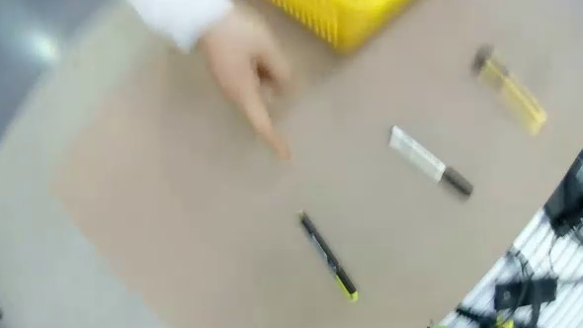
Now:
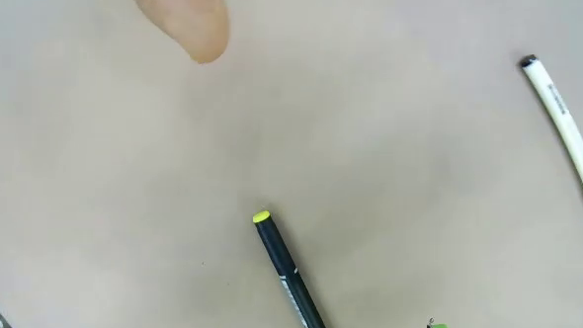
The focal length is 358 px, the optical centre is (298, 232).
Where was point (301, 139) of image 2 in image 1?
[309, 178]
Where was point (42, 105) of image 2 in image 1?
[192, 179]
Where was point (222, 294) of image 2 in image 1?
[287, 252]
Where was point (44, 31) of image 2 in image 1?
[188, 146]
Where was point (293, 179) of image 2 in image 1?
[309, 194]
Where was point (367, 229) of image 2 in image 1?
[342, 208]
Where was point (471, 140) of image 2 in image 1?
[374, 163]
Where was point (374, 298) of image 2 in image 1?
[354, 239]
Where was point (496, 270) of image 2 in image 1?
[406, 215]
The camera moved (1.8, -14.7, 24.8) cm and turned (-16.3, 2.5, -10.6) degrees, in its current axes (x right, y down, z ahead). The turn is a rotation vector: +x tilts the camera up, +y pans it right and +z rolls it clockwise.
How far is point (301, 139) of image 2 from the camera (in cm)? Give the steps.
Same point in image 1: (309, 178)
Lens distortion: small
Without the rotation = (309, 178) rotated by (16.3, -2.5, 10.6) degrees = (314, 69)
Parallax in y = 69 − 139 = -70 px
Pixels from centre = 69 − 232 = -163 px
Depth = (focal length × move down − pixels from centre × move ahead) ÷ parallax = (358 × (-14.7) − (-163) × 24.8) ÷ (-70) = (-5262.6 − (-4042.4)) ÷ (-70) = -1220.2 ÷ (-70) = 17.4 cm
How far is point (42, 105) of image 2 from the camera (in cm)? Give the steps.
Same point in image 1: (192, 179)
Lens distortion: too large to triangulate
Depth ≈ 16.4 cm
